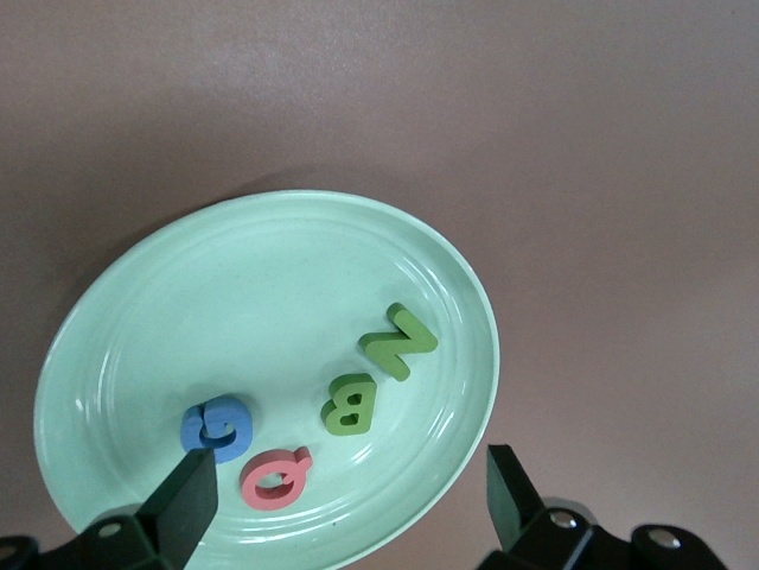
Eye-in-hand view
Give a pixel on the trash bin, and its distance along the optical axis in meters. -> No trash bin in view
